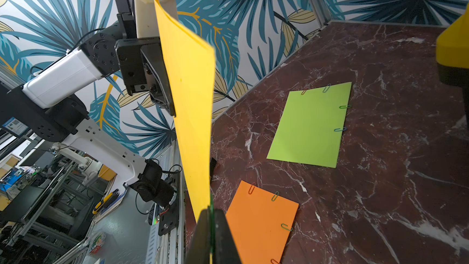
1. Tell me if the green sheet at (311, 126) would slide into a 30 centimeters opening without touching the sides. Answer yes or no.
yes
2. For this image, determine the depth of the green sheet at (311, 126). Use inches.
16.7
